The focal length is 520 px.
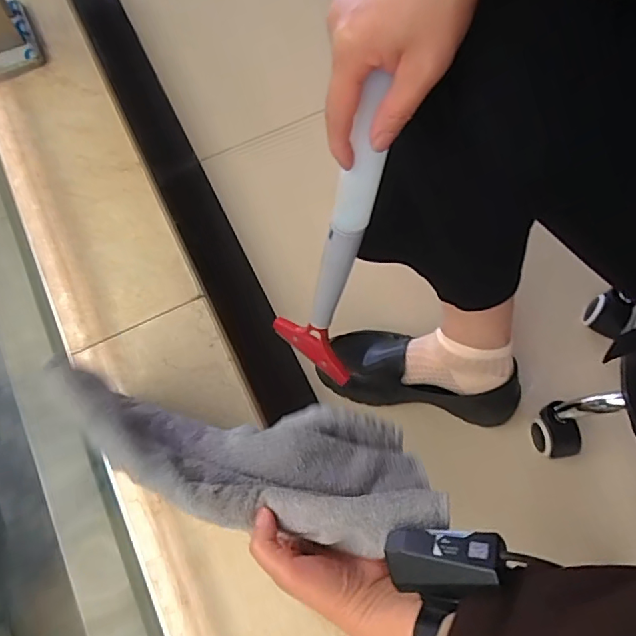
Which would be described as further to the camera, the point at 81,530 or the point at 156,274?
the point at 156,274

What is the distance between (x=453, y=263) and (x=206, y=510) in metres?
0.293

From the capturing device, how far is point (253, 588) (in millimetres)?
494

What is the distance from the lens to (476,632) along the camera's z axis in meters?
0.292

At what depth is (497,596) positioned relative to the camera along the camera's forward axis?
0.296m

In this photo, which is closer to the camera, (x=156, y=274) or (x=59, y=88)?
(x=156, y=274)

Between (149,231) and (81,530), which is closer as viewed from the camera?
(81,530)

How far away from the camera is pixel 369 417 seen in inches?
19.04

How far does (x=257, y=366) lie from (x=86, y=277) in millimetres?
265

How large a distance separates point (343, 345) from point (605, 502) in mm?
376

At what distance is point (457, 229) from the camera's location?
44.7cm

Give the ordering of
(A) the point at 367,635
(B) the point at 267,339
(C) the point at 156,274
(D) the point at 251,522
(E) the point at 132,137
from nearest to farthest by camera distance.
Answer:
(A) the point at 367,635
(D) the point at 251,522
(C) the point at 156,274
(E) the point at 132,137
(B) the point at 267,339

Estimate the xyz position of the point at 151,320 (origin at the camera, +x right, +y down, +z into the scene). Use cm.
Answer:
(-18.5, 0.3, 58.0)

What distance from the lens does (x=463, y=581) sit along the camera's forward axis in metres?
0.307

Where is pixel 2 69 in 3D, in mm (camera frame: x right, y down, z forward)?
(-413, -326, 682)

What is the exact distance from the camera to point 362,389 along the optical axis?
2.094ft

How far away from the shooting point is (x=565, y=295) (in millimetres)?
705

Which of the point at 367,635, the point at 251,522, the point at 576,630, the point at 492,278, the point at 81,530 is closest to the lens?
the point at 576,630

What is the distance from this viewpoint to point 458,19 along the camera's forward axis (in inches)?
10.70

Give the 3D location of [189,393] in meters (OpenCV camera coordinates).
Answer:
(-0.136, 0.080, 0.548)

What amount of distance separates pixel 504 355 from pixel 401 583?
308 mm

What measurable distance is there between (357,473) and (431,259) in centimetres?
19.9

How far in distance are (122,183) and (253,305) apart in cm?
25.7
